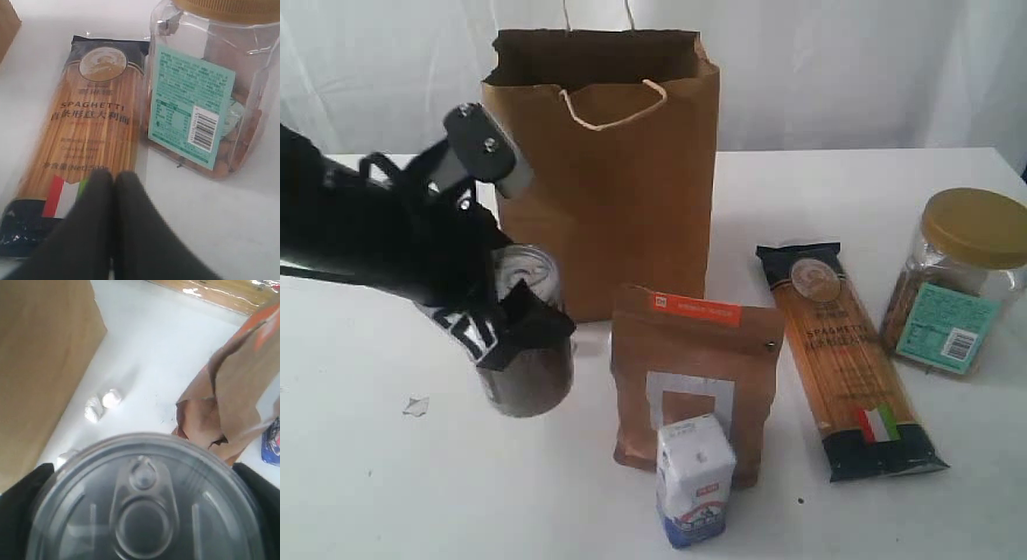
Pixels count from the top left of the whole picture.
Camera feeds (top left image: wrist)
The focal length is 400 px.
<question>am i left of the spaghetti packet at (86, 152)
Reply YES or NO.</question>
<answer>NO</answer>
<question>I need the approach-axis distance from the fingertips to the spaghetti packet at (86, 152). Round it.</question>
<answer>Approx. 19 centimetres</answer>
